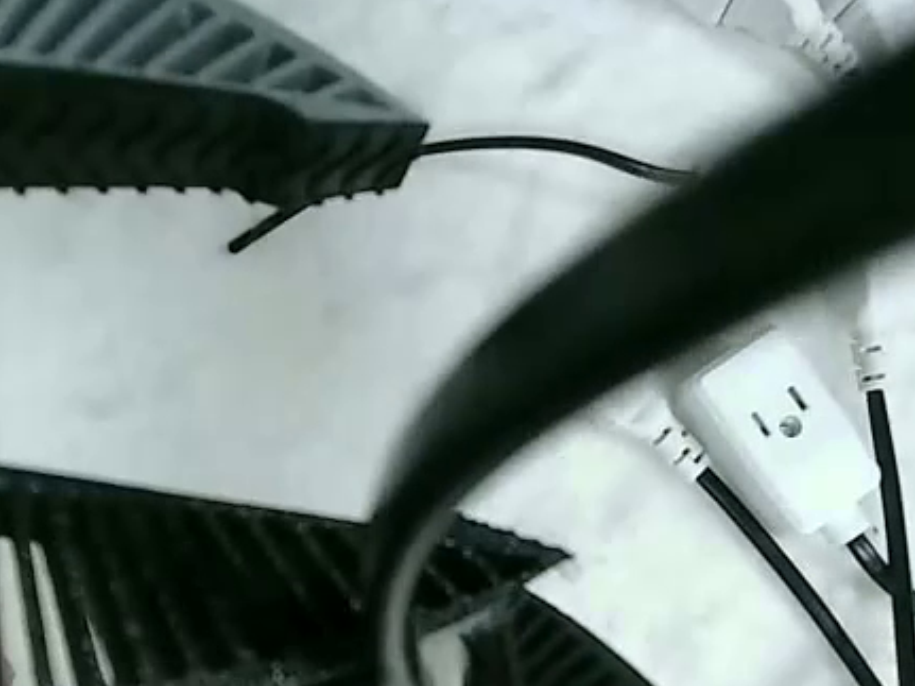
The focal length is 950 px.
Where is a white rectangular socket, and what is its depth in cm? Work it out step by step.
Position in the image: (763, 413)
Edges: (724, 359), (847, 537)
Size in pixels = √((847 - 724)² + (537 - 359)²) = 216 px
Real size ≈ 5.5 cm
Depth = focal length × real size / size in pixels = 950 × 5.5 / 216 = 24.2 cm
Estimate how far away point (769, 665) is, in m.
0.25
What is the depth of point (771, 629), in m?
0.25
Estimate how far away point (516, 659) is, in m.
0.12
